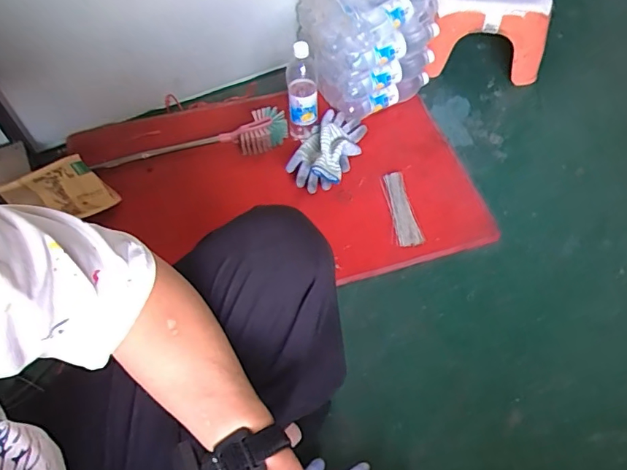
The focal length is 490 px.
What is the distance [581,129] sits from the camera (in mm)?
1153

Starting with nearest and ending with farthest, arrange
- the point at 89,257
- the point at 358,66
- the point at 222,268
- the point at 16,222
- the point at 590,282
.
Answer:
the point at 16,222 → the point at 89,257 → the point at 222,268 → the point at 590,282 → the point at 358,66

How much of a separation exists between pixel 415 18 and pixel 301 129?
349mm

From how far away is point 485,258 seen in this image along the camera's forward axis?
3.193 feet

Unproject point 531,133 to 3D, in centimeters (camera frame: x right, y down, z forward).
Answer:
(51.1, -23.9, 115.6)

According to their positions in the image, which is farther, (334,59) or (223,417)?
(334,59)

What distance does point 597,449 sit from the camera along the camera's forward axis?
78.6cm

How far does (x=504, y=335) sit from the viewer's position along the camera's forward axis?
0.883 m

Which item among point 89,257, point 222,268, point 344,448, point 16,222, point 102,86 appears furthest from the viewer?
point 102,86

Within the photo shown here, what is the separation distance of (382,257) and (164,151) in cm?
57.7

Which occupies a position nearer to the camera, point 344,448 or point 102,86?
point 344,448

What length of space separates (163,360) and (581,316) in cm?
80.1

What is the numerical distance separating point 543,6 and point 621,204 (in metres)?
0.487

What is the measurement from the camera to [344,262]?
3.202ft

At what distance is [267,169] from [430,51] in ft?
1.559

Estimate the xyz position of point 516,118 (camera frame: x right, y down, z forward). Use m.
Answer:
(0.490, -0.281, 1.189)

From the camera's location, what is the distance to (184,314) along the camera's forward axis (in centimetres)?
40.9

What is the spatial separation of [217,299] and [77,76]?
1.025m

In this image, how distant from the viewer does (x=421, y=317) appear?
0.921 metres

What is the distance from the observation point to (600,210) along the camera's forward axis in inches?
40.22

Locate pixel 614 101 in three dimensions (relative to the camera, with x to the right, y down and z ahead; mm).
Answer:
(747, -330, 1218)

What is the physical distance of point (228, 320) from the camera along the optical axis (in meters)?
0.459
